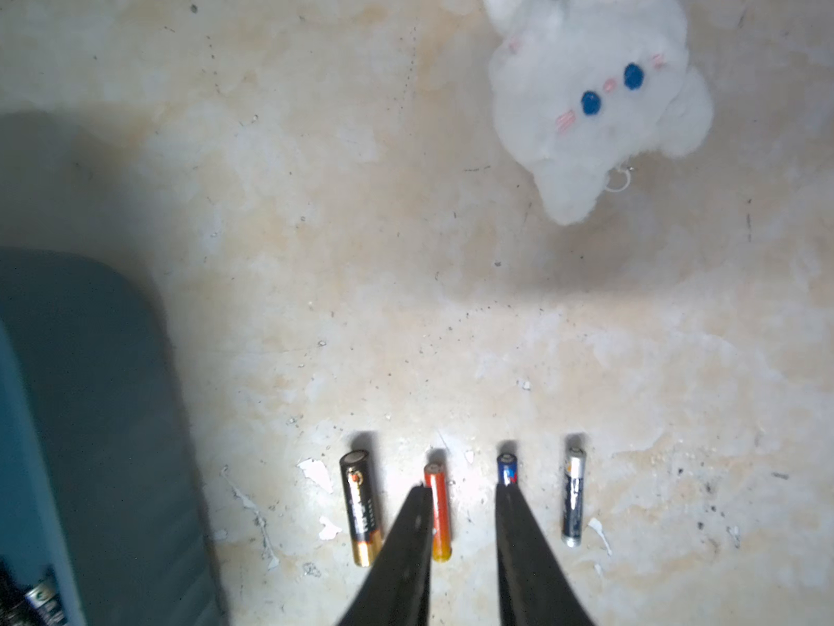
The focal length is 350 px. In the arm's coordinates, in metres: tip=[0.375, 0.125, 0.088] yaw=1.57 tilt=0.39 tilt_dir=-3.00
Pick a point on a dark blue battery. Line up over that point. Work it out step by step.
Dark blue battery: pixel (505, 461)
Spot straight below the gripper: (466, 408)
Gap right in the image ≈ 0.019 m
Gap up in the image ≈ -0.020 m
Image right, in the arm's axes = (cos(yaw), sin(yaw)) = (cos(1.57), sin(1.57)) = (0.001, 1.000)
Image up, in the arm's axes = (-sin(yaw), cos(yaw)) = (-1.000, 0.001)
Move = gap right * image right + gap up * image up = 0.019 * (0.001, 1.000) + (-0.020) * (-1.000, 0.001) = (0.020, 0.019) m
New position = tip + move = (0.375, 0.125) + (0.020, 0.019) = (0.395, 0.144) m
Distance to move = sqrt(0.020^2 + 0.019^2) = 0.028 m
Lined up already (within 0.02 m)? 0.028 >= 0.02, so no
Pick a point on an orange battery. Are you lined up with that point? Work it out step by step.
Orange battery: pixel (432, 470)
Spot straight below the gripper: (466, 408)
Gap right in the image ≈ -0.015 m
Gap up in the image ≈ -0.026 m
Image right, in the arm's axes = (cos(yaw), sin(yaw)) = (cos(1.57), sin(1.57)) = (0.001, 1.000)
Image up, in the arm's axes = (-sin(yaw), cos(yaw)) = (-1.000, 0.001)
Move = gap right * image right + gap up * image up = -0.015 * (0.001, 1.000) + (-0.026) * (-1.000, 0.001) = (0.026, -0.015) m
New position = tip + move = (0.375, 0.125) + (0.026, -0.015) = (0.401, 0.110) m
Distance to move = sqrt(0.026^2 + (-0.015)^2) = 0.030 m
Lined up (within 0.02 m)? 0.030 >= 0.02, so no
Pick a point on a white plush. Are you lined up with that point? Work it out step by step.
White plush: pixel (568, 50)
Spot straight below the gripper: (466, 408)
Gap right in the image ≈ 0.033 m
Gap up in the image ≈ 0.128 m
Image right, in the arm's axes = (cos(yaw), sin(yaw)) = (cos(1.57), sin(1.57)) = (0.001, 1.000)
Image up, in the arm's axes = (-sin(yaw), cos(yaw)) = (-1.000, 0.001)
Move = gap right * image right + gap up * image up = 0.033 * (0.001, 1.000) + 0.128 * (-1.000, 0.001) = (-0.128, 0.033) m
New position = tip + move = (0.375, 0.125) + (-0.128, 0.033) = (0.247, 0.158) m
Distance to move = sqrt((-0.128)^2 + 0.033^2) = 0.132 m
Lined up (within 0.02 m)? 0.132 >= 0.02, so no
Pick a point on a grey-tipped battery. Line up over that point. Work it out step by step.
Grey-tipped battery: pixel (575, 455)
Spot straight below the gripper: (466, 408)
Gap right in the image ≈ 0.050 m
Gap up in the image ≈ -0.017 m
Image right, in the arm's axes = (cos(yaw), sin(yaw)) = (cos(1.57), sin(1.57)) = (0.001, 1.000)
Image up, in the arm's axes = (-sin(yaw), cos(yaw)) = (-1.000, 0.001)
Move = gap right * image right + gap up * image up = 0.050 * (0.001, 1.000) + (-0.017) * (-1.000, 0.001) = (0.017, 0.050) m
New position = tip + move = (0.375, 0.125) + (0.017, 0.050) = (0.392, 0.175) m
Distance to move = sqrt(0.017^2 + 0.050^2) = 0.053 m
Lined up already (within 0.02 m)? 0.053 >= 0.02, so no
